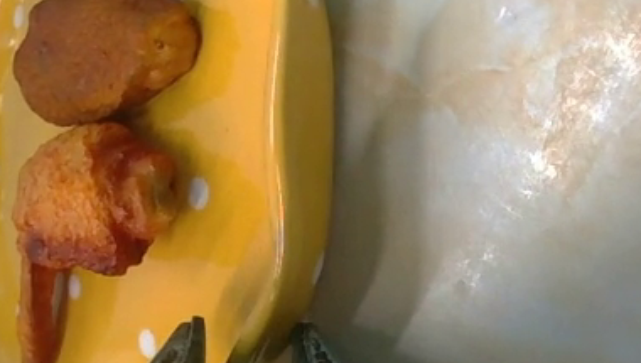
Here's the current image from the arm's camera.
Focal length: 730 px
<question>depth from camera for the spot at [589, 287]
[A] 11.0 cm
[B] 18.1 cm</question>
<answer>A</answer>
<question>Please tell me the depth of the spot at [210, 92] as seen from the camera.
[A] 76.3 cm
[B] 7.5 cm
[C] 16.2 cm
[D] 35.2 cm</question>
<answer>C</answer>
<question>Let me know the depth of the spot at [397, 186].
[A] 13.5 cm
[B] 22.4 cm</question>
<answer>A</answer>
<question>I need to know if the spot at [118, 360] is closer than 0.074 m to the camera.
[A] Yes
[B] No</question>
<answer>B</answer>
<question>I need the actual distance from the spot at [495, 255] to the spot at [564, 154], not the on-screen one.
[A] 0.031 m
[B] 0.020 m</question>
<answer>B</answer>
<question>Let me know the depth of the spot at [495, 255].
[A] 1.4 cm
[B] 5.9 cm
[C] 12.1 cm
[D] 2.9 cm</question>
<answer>C</answer>
